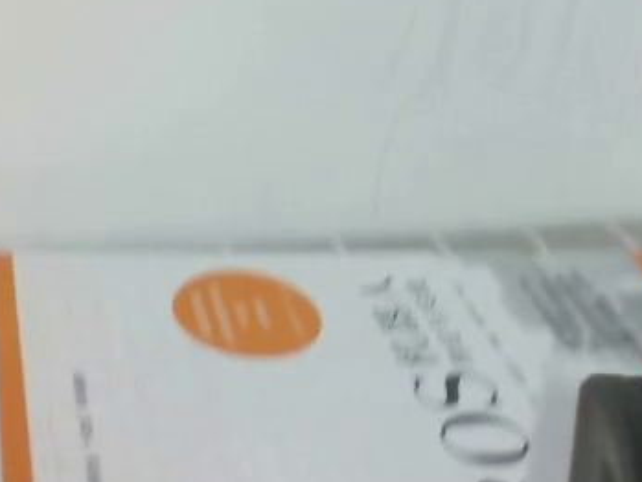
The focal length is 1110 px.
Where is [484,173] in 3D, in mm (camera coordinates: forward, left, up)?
(491, -72, 30)

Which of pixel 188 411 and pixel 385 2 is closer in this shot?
pixel 188 411

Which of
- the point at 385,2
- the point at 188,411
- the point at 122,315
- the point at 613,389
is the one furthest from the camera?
the point at 385,2

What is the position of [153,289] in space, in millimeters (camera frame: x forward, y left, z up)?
(399, 60, -18)

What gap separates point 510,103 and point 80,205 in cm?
18.5

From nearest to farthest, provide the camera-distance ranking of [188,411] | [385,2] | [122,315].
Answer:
[188,411]
[122,315]
[385,2]

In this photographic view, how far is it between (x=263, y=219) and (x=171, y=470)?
15.9 cm

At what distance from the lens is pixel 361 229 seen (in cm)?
48.1

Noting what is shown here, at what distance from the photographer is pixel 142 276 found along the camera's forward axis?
406mm

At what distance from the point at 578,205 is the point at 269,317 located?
19.4 centimetres

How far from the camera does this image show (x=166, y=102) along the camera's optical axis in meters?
0.414

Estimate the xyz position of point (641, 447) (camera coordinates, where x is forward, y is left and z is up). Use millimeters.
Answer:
(95, -27, -17)

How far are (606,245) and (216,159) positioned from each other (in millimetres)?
176

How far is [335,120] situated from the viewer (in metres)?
0.446

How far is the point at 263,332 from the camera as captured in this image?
0.387 meters

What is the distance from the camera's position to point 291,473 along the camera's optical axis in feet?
1.070

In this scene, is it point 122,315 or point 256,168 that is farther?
point 256,168

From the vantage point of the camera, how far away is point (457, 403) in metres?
0.370

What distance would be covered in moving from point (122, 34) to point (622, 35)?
0.216 metres

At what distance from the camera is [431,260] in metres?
0.452

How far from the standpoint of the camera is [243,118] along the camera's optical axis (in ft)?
1.410

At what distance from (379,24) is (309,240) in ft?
0.315

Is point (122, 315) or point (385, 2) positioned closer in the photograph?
point (122, 315)
